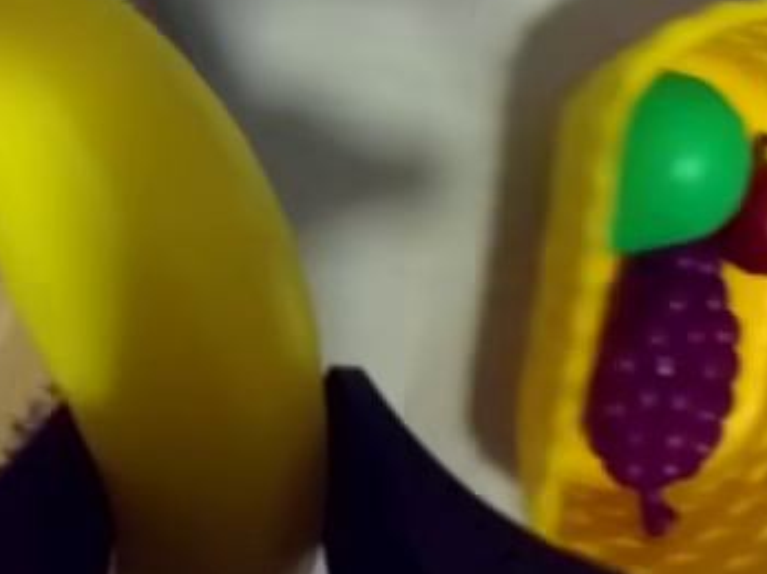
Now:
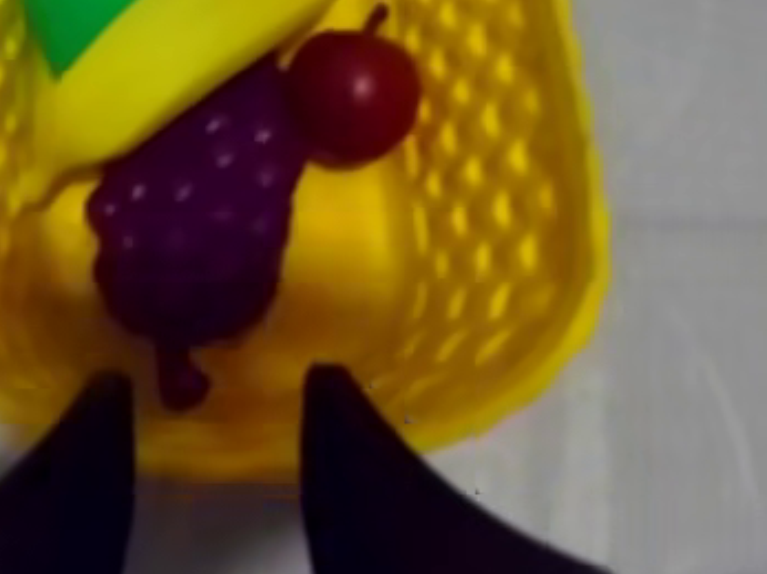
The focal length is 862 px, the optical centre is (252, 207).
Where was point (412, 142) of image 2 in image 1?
out of view
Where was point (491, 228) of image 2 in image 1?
out of view
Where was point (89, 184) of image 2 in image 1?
[595, 348]
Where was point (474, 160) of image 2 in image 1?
out of view
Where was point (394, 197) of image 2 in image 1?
out of view
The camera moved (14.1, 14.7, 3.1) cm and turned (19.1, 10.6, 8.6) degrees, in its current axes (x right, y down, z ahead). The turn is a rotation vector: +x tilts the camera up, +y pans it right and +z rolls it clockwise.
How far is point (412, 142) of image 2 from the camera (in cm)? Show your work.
In image 1: out of view, so can't triangulate
Estimated depth ≈ 30.5 cm
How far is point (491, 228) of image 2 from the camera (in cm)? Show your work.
In image 1: out of view, so can't triangulate
Estimated depth ≈ 26.4 cm
